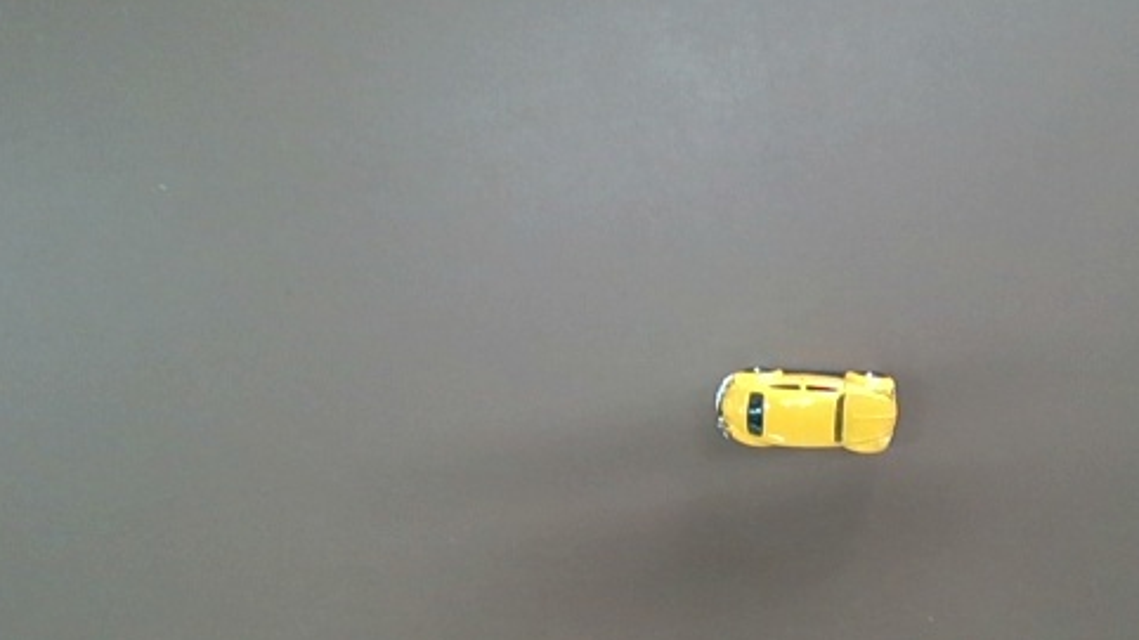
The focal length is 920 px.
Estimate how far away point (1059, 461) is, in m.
0.582
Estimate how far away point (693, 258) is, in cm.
56.7
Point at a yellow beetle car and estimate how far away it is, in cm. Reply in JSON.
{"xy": [769, 405], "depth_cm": 54.5}
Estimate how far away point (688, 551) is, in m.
0.594
